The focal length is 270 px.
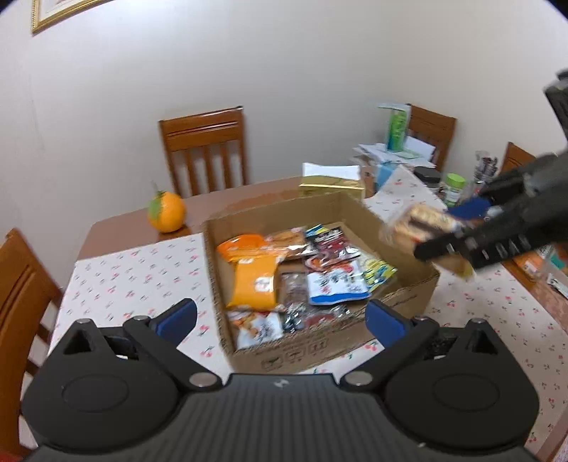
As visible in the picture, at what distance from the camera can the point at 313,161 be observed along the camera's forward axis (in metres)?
1.42

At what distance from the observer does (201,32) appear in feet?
2.87

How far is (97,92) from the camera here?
846 mm

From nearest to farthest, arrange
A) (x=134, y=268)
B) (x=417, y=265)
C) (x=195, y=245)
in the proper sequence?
(x=417, y=265), (x=134, y=268), (x=195, y=245)

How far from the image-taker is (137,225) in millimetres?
536

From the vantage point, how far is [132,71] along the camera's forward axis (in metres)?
0.86

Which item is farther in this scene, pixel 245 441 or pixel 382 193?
pixel 382 193

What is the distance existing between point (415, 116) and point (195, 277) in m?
1.52

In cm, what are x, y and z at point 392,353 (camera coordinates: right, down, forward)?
(3.4, 3.5, 7.0)

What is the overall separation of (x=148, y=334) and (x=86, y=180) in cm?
136.4

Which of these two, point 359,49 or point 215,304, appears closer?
point 215,304

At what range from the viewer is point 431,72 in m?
1.08

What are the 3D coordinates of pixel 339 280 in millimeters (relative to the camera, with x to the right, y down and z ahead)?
(74, 54, 326)

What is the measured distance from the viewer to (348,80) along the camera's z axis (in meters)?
1.21

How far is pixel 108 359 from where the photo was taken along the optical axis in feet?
0.19

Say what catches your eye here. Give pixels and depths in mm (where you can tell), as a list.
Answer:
- cardboard box (408,284)
- orange (167,211): 474 mm
- red pork snack packet (312,316): 295 mm

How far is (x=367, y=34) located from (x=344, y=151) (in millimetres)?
727

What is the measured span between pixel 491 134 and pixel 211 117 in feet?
4.33
